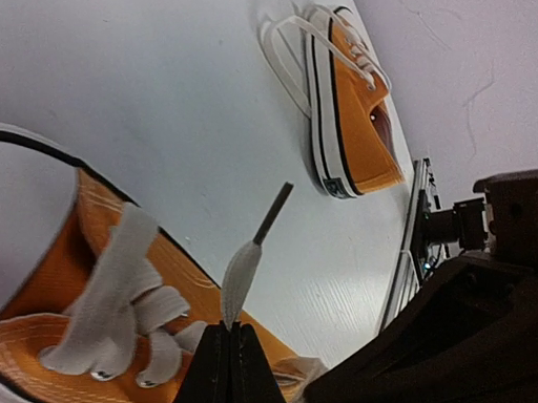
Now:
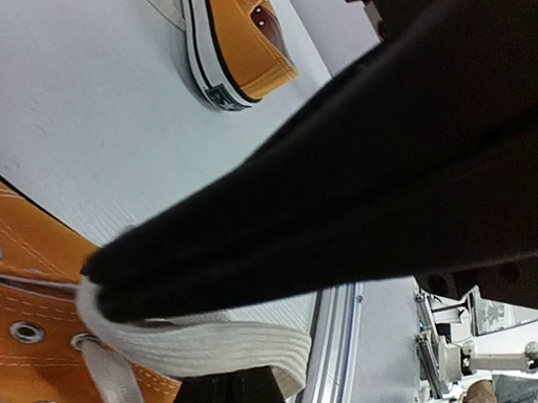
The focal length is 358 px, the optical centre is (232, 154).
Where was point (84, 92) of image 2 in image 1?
[239, 179]
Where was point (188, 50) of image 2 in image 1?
[312, 139]
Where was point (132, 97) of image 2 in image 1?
[271, 183]
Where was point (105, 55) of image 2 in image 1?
[255, 143]
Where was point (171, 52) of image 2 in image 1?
[300, 140]
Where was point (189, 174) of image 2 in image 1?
[302, 253]
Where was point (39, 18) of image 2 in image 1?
[208, 105]
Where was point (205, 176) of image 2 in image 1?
[312, 255]
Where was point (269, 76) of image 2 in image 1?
[381, 178]
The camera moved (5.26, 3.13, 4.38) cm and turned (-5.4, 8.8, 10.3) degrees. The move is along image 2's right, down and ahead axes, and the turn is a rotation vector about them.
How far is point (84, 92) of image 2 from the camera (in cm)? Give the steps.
Same point in image 1: (239, 179)
Lens distortion: too large to triangulate
Estimated depth ≈ 18.6 cm
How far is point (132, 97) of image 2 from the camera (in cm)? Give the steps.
Same point in image 1: (271, 183)
Lens distortion: small
With the camera's turn undone = (271, 183) rotated by (5.4, -8.8, -10.3) degrees = (218, 147)
Parallax in x = 218 - 132 = 86 px
Pixels from centre = 218 - 232 = -14 px
Depth = (focal length · move right - pixels from centre · move ahead) / parallax = (358 · 5.26 - (-14) · 4.38) / 86 = (1883.08 - (-61.32)) / 86 = 1944.4 / 86 = 22.6 cm
